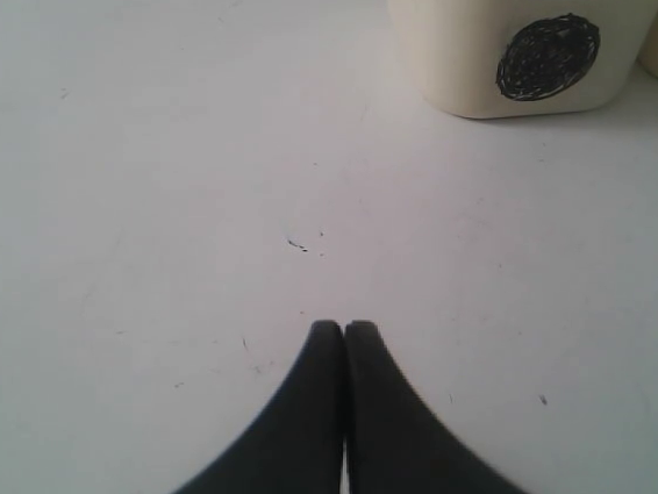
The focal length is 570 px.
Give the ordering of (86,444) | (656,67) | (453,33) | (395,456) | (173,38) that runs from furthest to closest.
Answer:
1. (173,38)
2. (656,67)
3. (453,33)
4. (86,444)
5. (395,456)

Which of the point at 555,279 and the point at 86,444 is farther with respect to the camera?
the point at 555,279

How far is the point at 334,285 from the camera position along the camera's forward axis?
0.30 meters

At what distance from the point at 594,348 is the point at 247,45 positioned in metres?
0.39

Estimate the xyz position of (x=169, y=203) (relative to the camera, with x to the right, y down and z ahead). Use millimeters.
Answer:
(-99, -27, 356)

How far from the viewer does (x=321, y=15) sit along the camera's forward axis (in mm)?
561

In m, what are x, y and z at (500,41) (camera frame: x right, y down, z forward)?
(0.108, -0.130, 0.354)

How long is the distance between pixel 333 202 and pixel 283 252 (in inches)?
2.05

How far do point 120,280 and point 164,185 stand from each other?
8.3cm

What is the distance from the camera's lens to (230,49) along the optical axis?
0.51m

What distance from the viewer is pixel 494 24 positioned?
1.132 ft

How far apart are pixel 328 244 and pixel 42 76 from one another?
1.049ft

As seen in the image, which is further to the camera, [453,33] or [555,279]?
[453,33]

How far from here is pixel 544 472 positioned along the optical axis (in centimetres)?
23.3

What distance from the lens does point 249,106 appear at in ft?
1.45

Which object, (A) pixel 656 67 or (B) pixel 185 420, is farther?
(A) pixel 656 67

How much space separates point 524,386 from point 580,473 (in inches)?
1.59

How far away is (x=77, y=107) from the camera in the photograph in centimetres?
44.4

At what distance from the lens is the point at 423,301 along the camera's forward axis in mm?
296

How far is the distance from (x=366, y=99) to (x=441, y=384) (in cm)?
25.6

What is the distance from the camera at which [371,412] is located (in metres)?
0.08

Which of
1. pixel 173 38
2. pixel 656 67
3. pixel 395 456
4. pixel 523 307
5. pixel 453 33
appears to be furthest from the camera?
pixel 173 38

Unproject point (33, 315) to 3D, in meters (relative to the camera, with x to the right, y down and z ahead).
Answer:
(-0.149, 0.034, 0.295)
